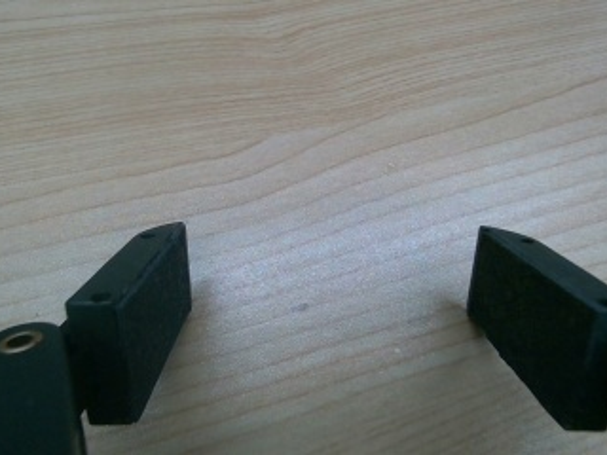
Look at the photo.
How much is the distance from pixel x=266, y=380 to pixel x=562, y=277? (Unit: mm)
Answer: Approximately 70 millimetres.
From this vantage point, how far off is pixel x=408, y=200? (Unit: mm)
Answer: Approximately 129 millimetres.
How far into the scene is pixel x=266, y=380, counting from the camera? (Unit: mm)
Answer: Approximately 105 millimetres.
